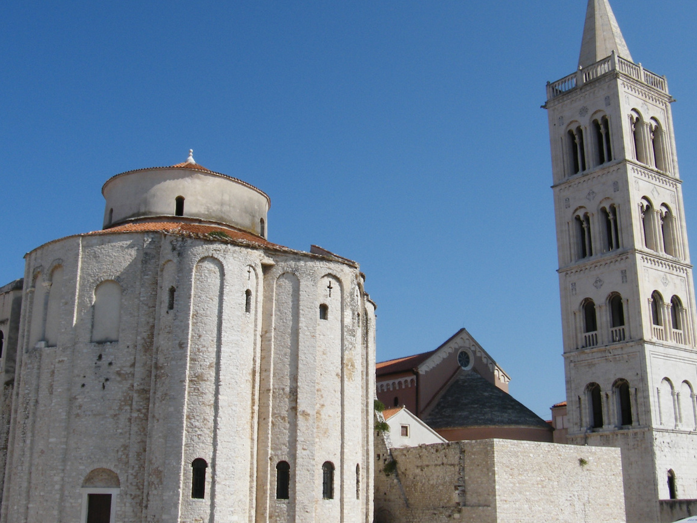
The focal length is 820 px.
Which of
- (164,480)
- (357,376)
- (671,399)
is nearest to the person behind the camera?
(164,480)

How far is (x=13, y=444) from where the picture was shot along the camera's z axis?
86.6 feet

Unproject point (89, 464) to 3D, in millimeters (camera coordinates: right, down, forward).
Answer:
(-7672, 6013, 24567)

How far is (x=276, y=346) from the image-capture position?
26.4 m

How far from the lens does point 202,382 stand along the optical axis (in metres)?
24.6

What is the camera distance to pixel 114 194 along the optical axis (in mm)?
31028

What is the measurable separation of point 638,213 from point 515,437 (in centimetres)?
1281

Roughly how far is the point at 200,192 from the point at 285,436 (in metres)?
9.92

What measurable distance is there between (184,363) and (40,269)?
673cm

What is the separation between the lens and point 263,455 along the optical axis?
25320 millimetres

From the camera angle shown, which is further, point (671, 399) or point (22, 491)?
point (671, 399)

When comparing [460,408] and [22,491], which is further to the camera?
[460,408]

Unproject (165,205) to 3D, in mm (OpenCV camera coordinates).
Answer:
(-6692, -2046, 29924)

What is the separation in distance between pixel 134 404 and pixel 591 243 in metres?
26.8

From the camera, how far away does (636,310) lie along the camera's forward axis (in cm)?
3958

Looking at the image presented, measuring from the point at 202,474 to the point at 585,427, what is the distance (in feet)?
75.5

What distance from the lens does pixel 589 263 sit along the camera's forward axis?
1664 inches

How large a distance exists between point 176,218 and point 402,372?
753 inches

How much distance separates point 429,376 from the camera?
43.9 metres

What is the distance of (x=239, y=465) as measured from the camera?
24554 millimetres

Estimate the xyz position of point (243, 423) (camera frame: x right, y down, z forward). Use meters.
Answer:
(-3.17, 4.87, 24.96)

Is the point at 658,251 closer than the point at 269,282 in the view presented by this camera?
No

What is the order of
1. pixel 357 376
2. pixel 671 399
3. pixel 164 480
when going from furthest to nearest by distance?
pixel 671 399 > pixel 357 376 > pixel 164 480
